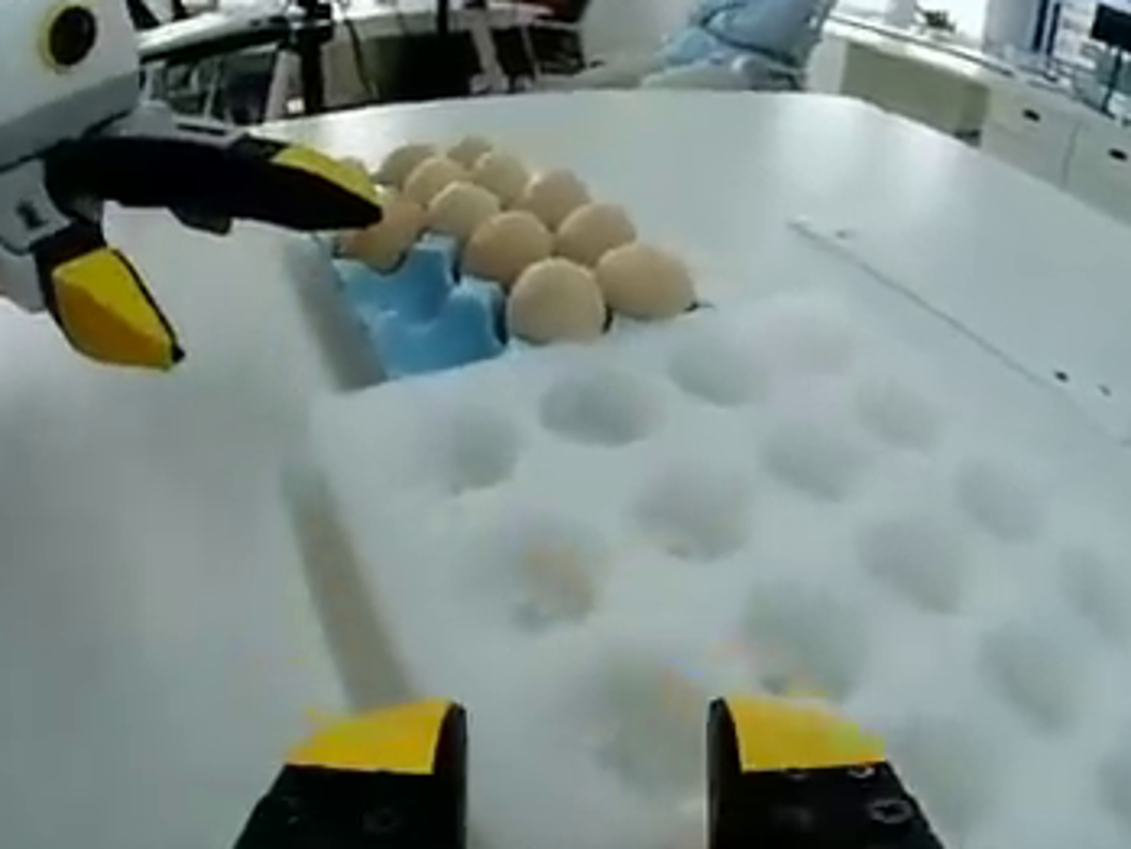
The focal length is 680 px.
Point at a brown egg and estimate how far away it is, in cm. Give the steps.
Pixel: (513, 238)
Edge pixels: (472, 274), (537, 221)
Size in the image = √((537 - 472)² + (274 - 221)²) = 84 px
Physical size ≈ 3.8 cm
Distance from the camera = focal length · physical size / size in the image = 680 · 3.8 / 84 = 30.8 cm
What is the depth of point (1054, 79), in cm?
464.6
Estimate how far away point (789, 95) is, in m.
0.979
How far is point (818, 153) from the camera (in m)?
0.690
